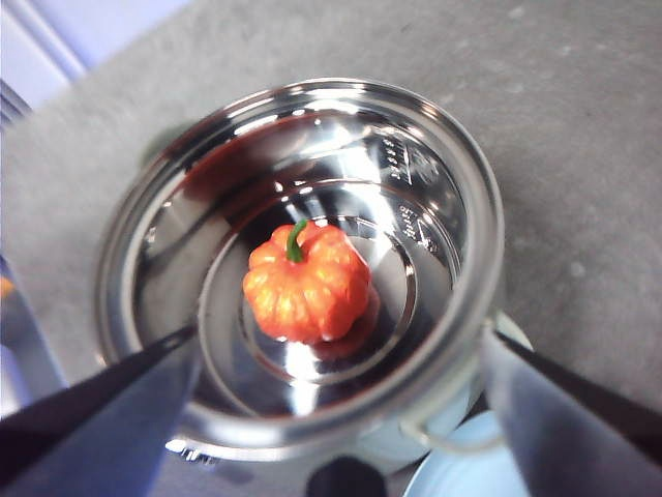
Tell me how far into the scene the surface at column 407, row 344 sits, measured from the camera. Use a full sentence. The surface at column 407, row 344 lies at roughly 30.8 cm from the camera.
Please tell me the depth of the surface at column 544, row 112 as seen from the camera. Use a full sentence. The distance from the camera to the surface at column 544, row 112 is 42.4 cm.
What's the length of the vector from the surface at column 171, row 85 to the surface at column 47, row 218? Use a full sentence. The vector from the surface at column 171, row 85 to the surface at column 47, row 218 has a length of 21.8 cm.
